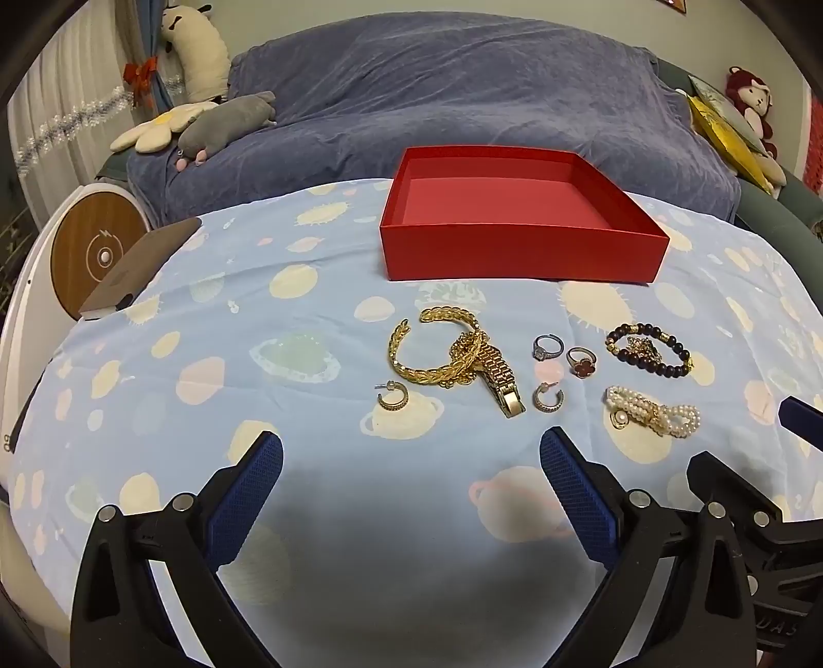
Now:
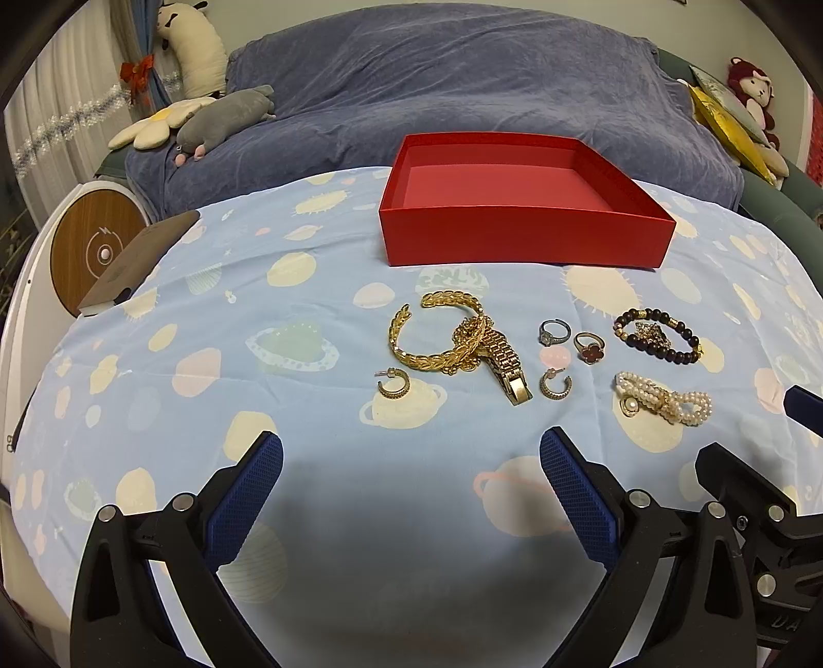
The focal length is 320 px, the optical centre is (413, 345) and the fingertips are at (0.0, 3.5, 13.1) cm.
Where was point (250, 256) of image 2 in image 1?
[252, 266]
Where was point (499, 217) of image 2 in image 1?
[495, 235]
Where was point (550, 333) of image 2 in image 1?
[543, 348]
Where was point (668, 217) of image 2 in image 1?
[662, 233]
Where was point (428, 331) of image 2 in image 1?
[426, 345]
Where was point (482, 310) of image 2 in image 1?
[478, 326]
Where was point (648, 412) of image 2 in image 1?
[637, 424]
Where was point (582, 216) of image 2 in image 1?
[577, 233]
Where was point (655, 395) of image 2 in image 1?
[644, 408]
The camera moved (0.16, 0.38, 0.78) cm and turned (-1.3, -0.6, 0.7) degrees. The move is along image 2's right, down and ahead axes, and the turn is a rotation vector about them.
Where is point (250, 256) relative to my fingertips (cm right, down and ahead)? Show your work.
Match in image 1: (252, 266)
Lens distortion: too large to triangulate
Estimated depth ≈ 28.1 cm
Right of the camera ≈ -16.3 cm
Down from the camera ≈ -9.0 cm
From the fingertips = (right, down, depth) − fingertips = (-16.3, -9.0, 28.1) − (0.0, 3.5, 13.1) = (-16.3, -12.5, 15.0) cm
Between the fingers? no
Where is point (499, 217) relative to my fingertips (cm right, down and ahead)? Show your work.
Match in image 1: (495, 235)
Lens distortion: small
With the camera's turn undone = (495, 235) rotated by (1.3, 0.6, -0.7) degrees = (498, 225)
Parallax in y = 225 − 217 = 8 px, too small to triangulate
Estimated depth ≈ 20.2 cm
Right of the camera ≈ 6.0 cm
Down from the camera ≈ -8.9 cm
From the fingertips = (right, down, depth) − fingertips = (6.0, -8.9, 20.2) − (0.0, 3.5, 13.1) = (6.0, -12.4, 7.1) cm
Between the fingers? no
